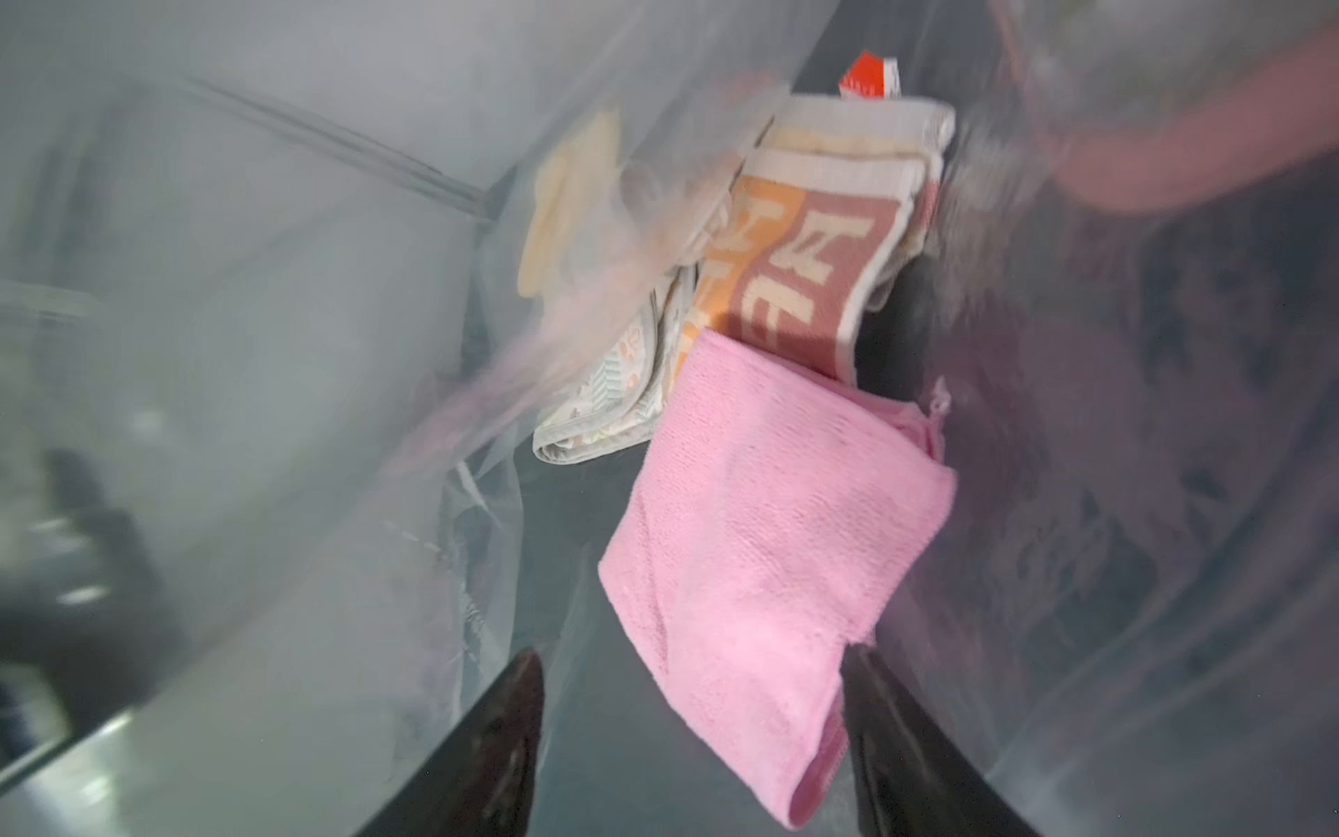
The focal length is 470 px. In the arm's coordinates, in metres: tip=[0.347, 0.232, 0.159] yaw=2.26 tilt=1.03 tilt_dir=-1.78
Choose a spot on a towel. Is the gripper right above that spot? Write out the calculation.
Towel: pixel (792, 492)
Going straight down, the gripper lands at: (935, 619)
Error right in the picture ≈ -0.024 m
Error up in the picture ≈ 0.045 m
Picture right, in the arm's axes = (cos(yaw), sin(yaw)) = (cos(2.26), sin(2.26)) = (-0.636, 0.772)
Picture up, in the arm's axes = (-sin(yaw), cos(yaw)) = (-0.772, -0.636)
Move = error right · picture right + error up · picture up = -0.024 · (-0.636, 0.772) + 0.045 · (-0.772, -0.636) = (-0.019, -0.047) m
Goal = tip + move = (0.347, 0.232) + (-0.019, -0.047) = (0.328, 0.185) m
Length of the move = √((-0.019)² + (-0.047)²) = 0.051 m
Lined up (within 0.02 m)? 0.051 ≥ 0.02, so no
